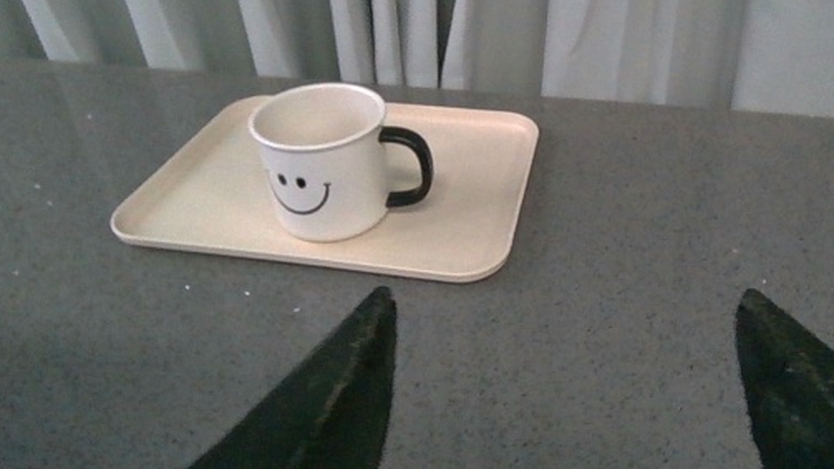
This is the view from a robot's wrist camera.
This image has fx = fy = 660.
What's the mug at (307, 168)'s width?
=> 10.6 cm
